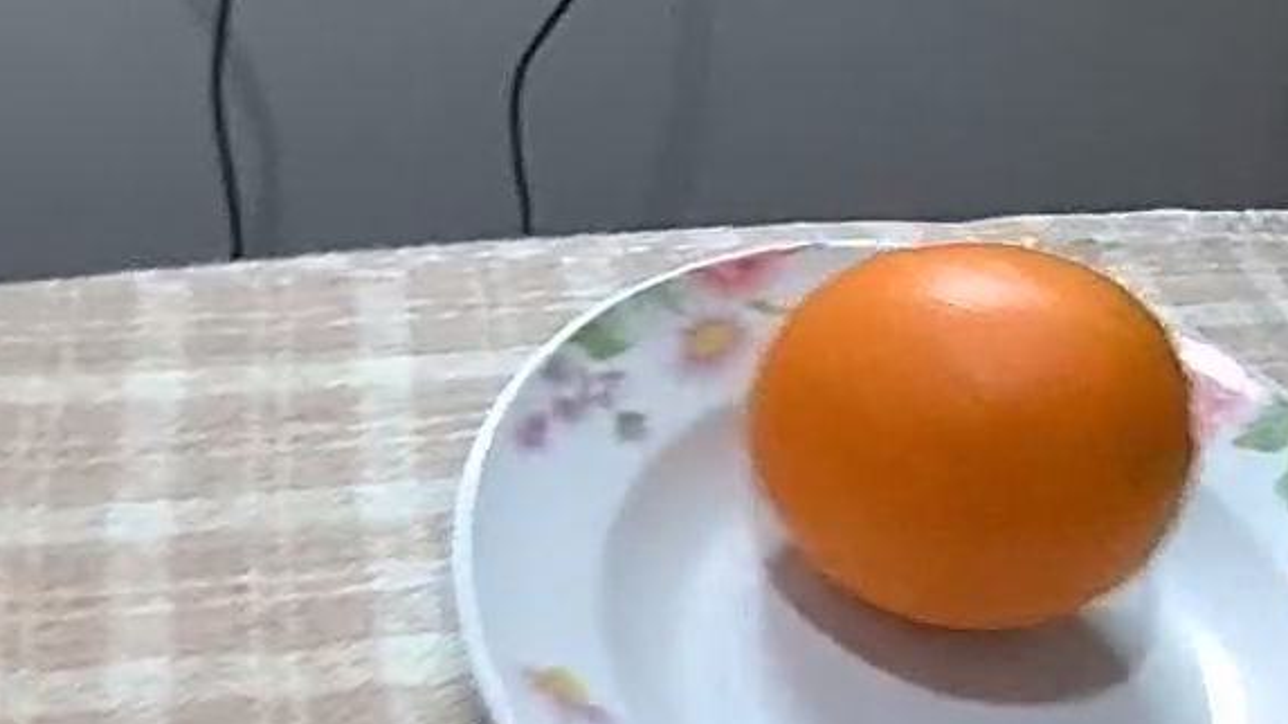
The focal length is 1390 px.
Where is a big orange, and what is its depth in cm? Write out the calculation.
Location: (969, 426)
Endpoints: (749, 437), (1192, 437)
Size in pixels = 1192 − 749 = 443 px
True size ≈ 7.2 cm
Depth = focal length × true size / size in pixels = 1390 × 7.2 / 443 = 22.6 cm
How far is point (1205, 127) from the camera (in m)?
0.620
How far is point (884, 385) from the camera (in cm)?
21.1
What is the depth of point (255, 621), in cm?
22.4
